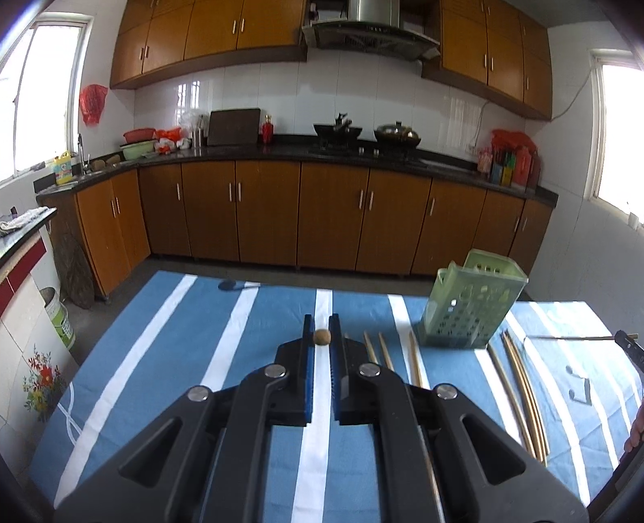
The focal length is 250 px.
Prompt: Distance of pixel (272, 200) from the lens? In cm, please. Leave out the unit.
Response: 135.9

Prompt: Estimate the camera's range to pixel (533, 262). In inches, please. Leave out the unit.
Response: 58.3

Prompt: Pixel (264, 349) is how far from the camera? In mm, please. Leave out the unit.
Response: 315

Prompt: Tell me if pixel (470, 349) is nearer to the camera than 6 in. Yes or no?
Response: No

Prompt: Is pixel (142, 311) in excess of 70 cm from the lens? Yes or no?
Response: No

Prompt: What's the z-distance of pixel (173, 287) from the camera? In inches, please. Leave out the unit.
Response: 15.7

